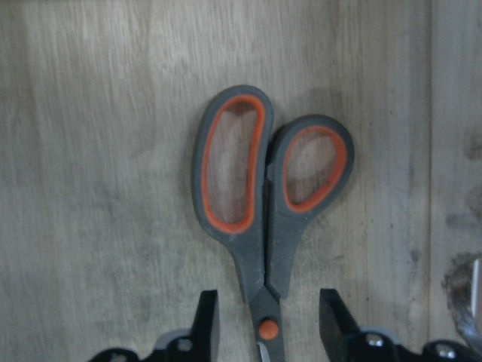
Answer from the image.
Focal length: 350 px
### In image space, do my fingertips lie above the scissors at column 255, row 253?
nope

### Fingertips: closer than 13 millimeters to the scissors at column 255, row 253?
nope

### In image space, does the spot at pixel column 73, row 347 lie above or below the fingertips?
below

